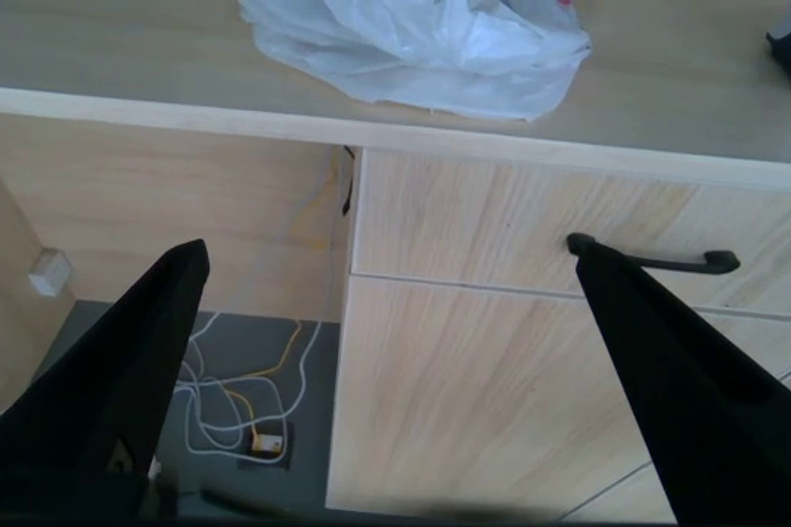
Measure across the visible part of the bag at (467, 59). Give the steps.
Real span ≈ 20.0 cm
Opposite edges: (276, 59), (582, 59)
Span in pixels = 582 − 276 = 306 px
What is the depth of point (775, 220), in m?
0.323
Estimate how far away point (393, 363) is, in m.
0.496
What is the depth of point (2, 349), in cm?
100.9
